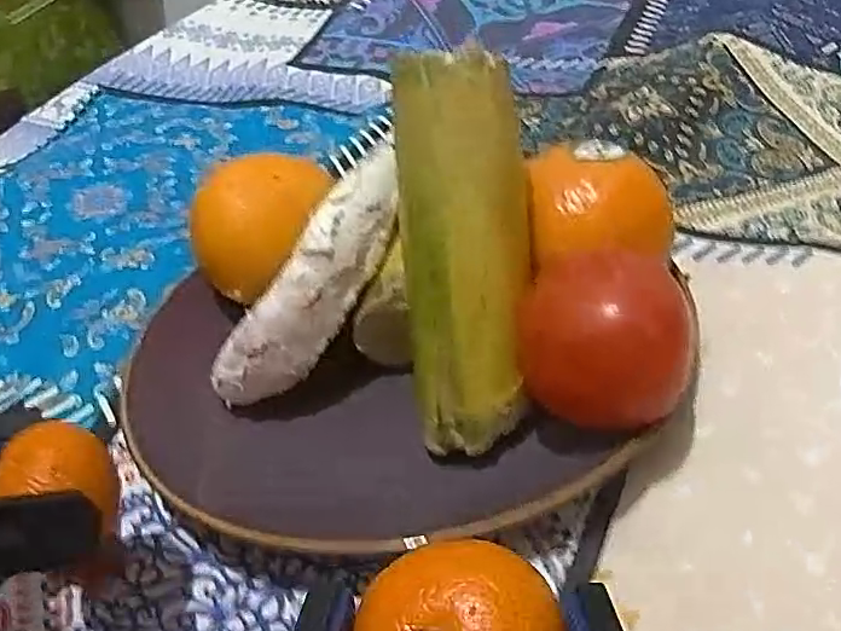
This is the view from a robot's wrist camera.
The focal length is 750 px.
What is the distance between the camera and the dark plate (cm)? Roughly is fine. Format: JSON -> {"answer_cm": 23}
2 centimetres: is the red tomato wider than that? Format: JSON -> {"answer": true}
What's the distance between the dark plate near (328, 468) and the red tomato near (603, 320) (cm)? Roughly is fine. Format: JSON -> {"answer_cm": 9}
